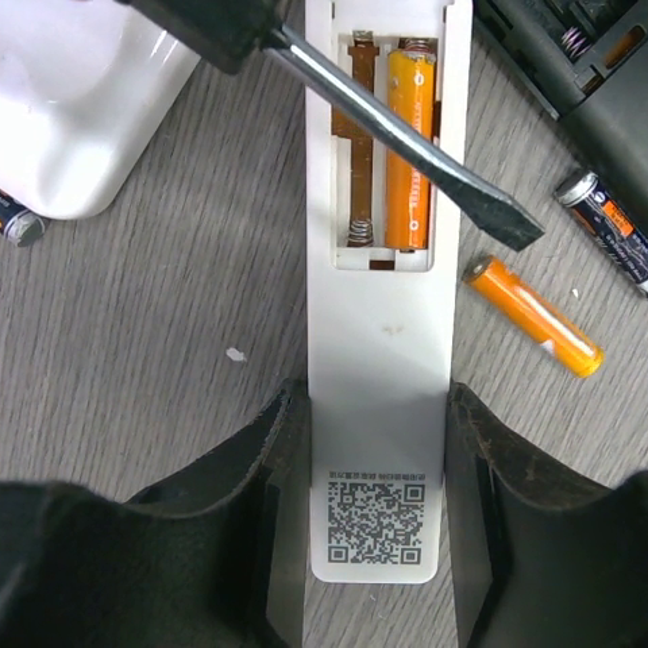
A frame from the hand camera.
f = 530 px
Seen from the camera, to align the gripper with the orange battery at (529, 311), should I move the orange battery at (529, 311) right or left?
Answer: Left
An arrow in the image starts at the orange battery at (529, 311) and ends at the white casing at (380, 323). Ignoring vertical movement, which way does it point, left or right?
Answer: Left
